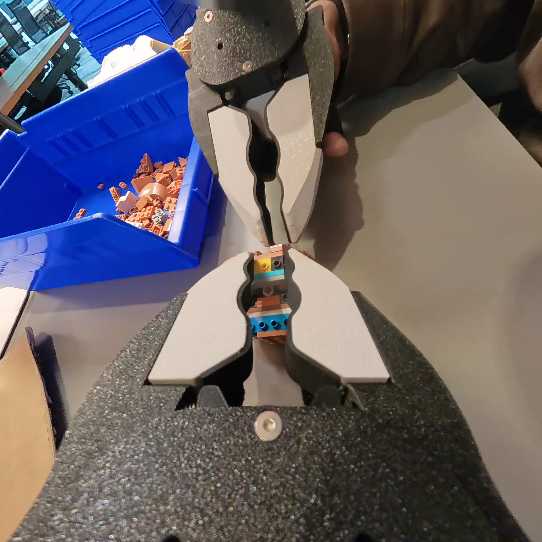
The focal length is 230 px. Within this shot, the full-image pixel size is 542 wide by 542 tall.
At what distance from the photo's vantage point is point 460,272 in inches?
6.07

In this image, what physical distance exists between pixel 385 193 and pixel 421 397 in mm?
182

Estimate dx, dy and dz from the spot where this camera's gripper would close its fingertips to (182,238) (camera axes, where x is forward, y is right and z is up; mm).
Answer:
(43, -72, 17)

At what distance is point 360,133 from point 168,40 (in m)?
0.724

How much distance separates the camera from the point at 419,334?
0.147 metres

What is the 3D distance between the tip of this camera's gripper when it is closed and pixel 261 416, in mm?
102

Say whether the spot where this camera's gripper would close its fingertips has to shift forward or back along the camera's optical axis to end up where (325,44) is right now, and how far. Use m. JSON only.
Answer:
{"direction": "back", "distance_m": 0.021}

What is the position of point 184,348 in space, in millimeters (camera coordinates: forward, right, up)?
(71, -27, -24)

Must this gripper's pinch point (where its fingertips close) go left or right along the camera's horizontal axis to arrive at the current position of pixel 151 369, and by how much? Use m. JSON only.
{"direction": "left", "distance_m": 0.034}

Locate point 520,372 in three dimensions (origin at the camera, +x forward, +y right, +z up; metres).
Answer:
(0.125, 0.137, -0.055)

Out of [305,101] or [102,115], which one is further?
[102,115]

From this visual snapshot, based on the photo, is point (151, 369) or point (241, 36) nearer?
point (151, 369)

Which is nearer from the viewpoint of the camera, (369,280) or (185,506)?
(185,506)

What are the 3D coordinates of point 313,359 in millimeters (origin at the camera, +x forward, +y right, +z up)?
(68, 13, -26)

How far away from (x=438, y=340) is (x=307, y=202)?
119 millimetres

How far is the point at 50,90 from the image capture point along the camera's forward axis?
5.957 feet

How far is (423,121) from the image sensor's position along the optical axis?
0.709ft

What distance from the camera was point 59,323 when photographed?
0.873ft

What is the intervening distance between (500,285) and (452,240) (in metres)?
0.040

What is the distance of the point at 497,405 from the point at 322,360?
12.8 cm

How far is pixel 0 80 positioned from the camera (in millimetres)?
1895

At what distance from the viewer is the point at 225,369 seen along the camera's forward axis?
6.8cm

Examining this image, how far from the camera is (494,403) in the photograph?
12.3cm

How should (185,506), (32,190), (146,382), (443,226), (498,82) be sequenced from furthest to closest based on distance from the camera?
(32,190) → (498,82) → (443,226) → (146,382) → (185,506)

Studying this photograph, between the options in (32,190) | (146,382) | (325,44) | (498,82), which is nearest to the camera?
(146,382)

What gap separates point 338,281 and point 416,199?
139 mm

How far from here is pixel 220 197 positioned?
26.8cm
